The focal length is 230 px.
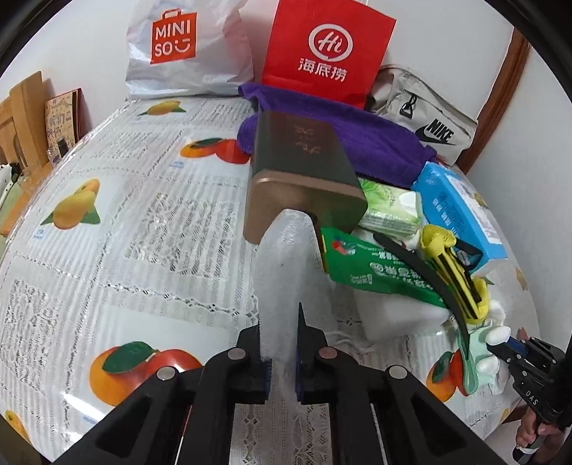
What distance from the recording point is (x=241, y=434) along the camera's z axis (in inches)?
3.35

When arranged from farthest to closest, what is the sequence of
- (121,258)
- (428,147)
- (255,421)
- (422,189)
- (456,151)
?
(456,151)
(428,147)
(422,189)
(121,258)
(255,421)

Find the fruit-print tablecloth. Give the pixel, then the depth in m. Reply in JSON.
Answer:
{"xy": [117, 217], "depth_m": 0.154}

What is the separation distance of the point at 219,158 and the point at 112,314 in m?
0.19

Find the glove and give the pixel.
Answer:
(498, 337)

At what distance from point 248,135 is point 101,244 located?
0.18 m

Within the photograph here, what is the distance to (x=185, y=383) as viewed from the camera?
0.06 metres

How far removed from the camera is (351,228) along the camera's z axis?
0.548ft

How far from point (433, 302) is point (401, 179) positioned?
0.654 ft

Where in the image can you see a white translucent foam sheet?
[283,261]

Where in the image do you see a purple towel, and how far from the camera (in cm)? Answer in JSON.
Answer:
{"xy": [357, 135], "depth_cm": 37.4}

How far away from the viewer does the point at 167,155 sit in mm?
222

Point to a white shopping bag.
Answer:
(180,50)

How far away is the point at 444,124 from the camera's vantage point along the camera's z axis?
418 mm

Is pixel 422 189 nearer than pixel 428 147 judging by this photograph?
Yes

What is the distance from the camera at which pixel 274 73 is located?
381 millimetres

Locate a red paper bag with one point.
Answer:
[328,50]

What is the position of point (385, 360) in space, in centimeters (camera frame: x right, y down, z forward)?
(7.5, 9.2, 13.6)

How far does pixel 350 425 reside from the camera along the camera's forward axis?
0.04 meters

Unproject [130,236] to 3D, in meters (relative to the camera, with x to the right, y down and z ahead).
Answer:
(-0.121, 0.001, 0.147)

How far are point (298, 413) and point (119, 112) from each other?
1.584 feet

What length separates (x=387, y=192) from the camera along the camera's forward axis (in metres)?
0.21

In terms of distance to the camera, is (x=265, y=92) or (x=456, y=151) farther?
(x=456, y=151)
